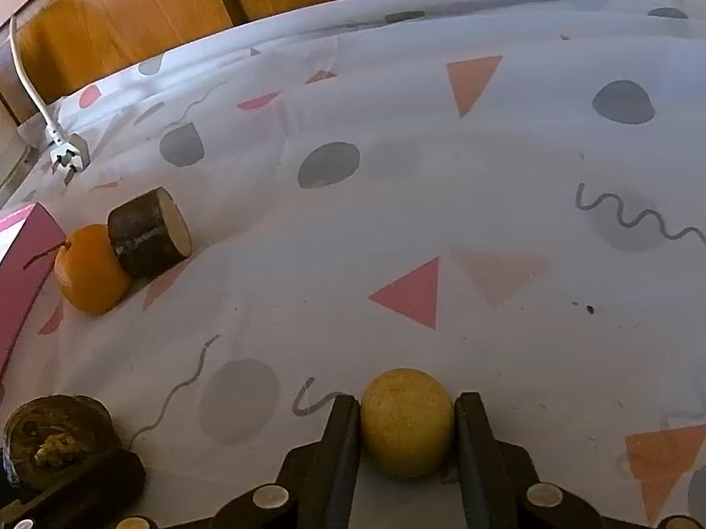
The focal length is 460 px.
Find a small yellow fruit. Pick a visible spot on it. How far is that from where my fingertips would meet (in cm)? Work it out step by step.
Where the fingertips would meet: at (411, 413), depth ~ 12.9 cm
Small yellow fruit: at (406, 430), depth ~ 10.7 cm
Forward = object depth - fingertip depth = 10.7 - 12.9 = -2.2 cm
Right of the fingertips ~ -0.1 cm
Down from the fingertips ~ -0.2 cm
Straight-line distance = sqrt(forward**2 + right**2 + down**2) = sqrt((-2.2)**2 + (-0.1)**2 + (-0.2)**2) = 2.2 cm
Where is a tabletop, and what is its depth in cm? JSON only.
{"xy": [567, 227], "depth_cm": 15.4}
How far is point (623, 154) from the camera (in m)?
0.170
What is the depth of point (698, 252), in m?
0.136
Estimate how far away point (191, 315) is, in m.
0.165
